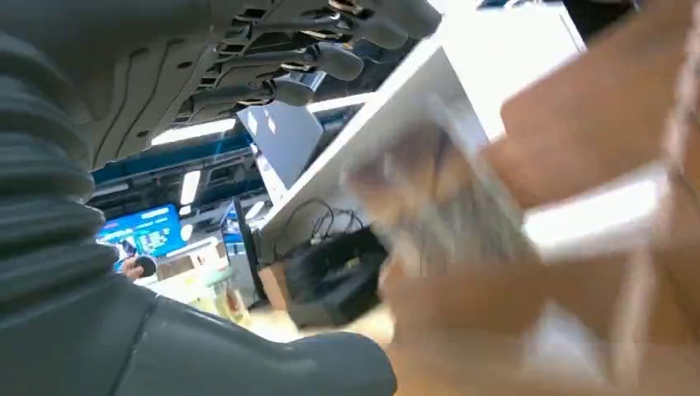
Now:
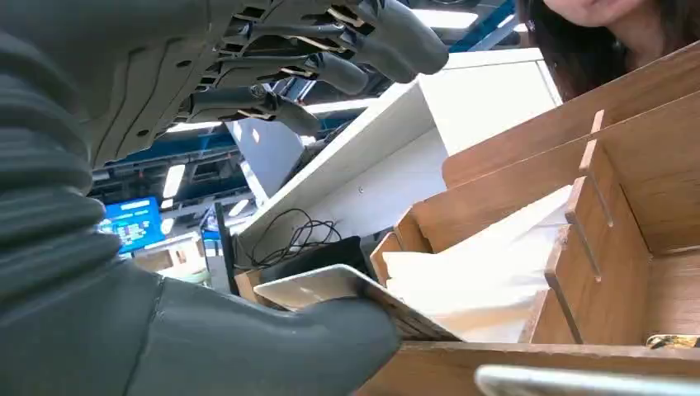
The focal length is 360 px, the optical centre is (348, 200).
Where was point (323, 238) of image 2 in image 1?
[344, 228]
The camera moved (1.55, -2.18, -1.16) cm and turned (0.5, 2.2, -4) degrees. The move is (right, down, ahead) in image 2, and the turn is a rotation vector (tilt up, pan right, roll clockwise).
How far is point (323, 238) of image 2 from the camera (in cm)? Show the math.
In image 1: (344, 228)
Lens distortion: small
With the camera's turn undone = (344, 228) rotated by (-0.5, -2.2, 4) degrees = (328, 230)
Disparity in y = 230 - 238 = -8 px, too small to triangulate
Estimated depth ≈ 90.3 cm
